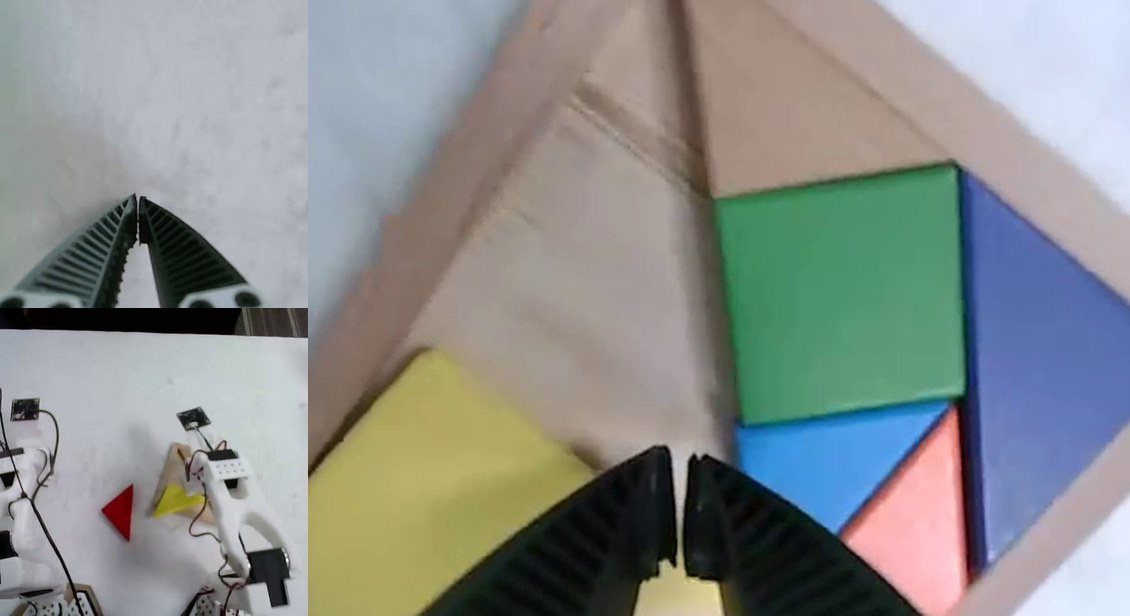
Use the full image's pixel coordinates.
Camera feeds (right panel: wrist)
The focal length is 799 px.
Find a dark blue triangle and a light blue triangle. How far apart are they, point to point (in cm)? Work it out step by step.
Dark blue triangle: at (1052, 358), depth ~ 12.7 cm
Light blue triangle: at (827, 457), depth ~ 13.0 cm
Difference in the image plane ~ 3.8 cm
Depth difference = 13.0 - 12.7 = 0.3 cm
Straight-line distance = sqrt(difference in the image plane**2 + depth difference**2) = sqrt(3.8**2 + 0.3**2) = 3.8 cm
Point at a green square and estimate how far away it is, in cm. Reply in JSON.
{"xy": [842, 292], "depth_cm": 12.2}
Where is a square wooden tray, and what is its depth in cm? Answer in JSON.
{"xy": [464, 226], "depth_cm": 12.2}
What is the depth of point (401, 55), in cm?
11.6
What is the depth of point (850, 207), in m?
0.119
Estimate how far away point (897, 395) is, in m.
0.126
